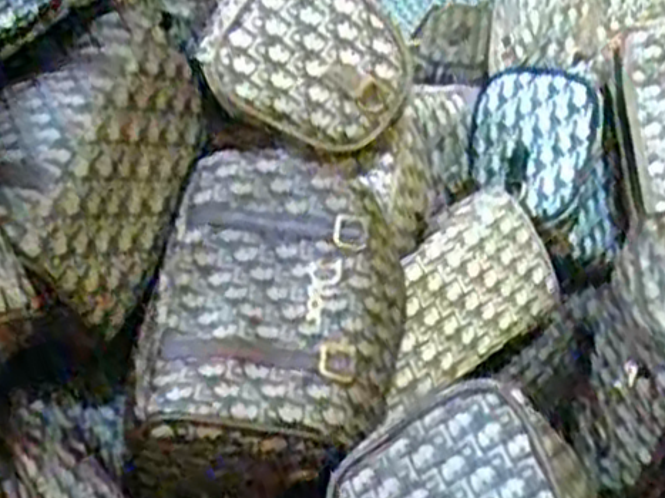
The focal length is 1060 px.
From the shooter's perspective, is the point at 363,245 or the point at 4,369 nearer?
the point at 4,369

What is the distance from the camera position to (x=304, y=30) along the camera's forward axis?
77.0cm

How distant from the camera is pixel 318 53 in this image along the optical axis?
2.530 feet

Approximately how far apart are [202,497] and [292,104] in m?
0.286

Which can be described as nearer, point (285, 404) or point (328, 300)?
point (285, 404)

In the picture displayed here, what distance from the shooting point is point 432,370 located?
0.783 metres

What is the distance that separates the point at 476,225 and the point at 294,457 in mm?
269

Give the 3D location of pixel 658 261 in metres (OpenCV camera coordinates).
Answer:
(0.246, 0.009, 0.789)

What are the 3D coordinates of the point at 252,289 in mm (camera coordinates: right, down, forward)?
(-53, 27, 712)

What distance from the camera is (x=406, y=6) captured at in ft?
6.728

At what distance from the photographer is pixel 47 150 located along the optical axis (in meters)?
0.701

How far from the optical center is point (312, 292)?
2.362 ft

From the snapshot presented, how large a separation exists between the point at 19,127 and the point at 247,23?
17.2 centimetres

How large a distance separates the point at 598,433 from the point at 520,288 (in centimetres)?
14.1

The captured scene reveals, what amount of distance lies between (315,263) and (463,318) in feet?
0.465

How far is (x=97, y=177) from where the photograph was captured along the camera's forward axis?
2.300ft

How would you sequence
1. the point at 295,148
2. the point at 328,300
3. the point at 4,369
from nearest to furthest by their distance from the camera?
1. the point at 4,369
2. the point at 328,300
3. the point at 295,148

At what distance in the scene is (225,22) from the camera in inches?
30.45

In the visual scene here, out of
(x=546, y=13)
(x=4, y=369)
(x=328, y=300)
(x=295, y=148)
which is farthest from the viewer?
(x=546, y=13)

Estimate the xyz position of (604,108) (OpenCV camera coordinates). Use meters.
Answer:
(0.241, -0.124, 0.926)

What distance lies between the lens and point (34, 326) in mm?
633

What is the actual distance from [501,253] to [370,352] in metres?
0.204
